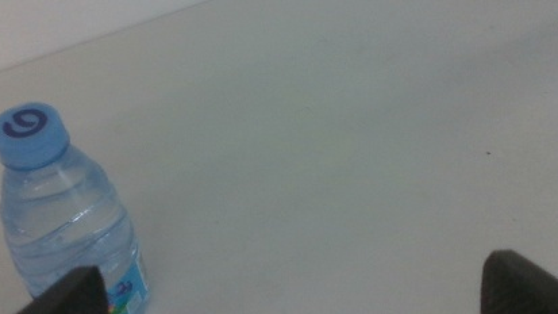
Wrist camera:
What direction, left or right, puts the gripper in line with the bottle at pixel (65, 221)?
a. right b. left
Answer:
b
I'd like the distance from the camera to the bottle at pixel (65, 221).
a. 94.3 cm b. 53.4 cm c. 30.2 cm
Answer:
c
